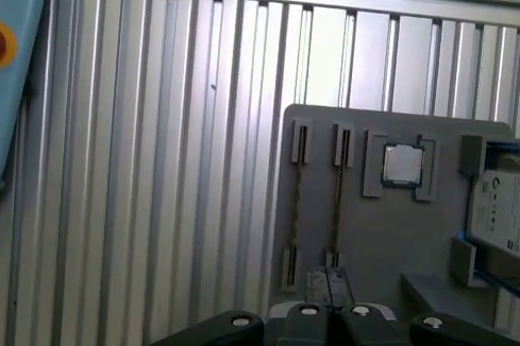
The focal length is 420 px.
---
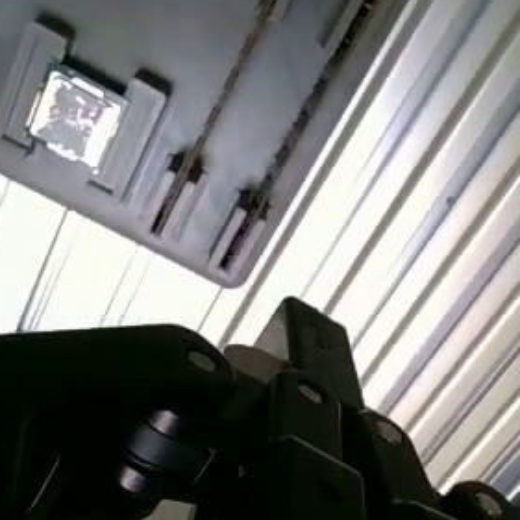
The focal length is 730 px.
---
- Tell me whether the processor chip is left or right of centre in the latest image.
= left
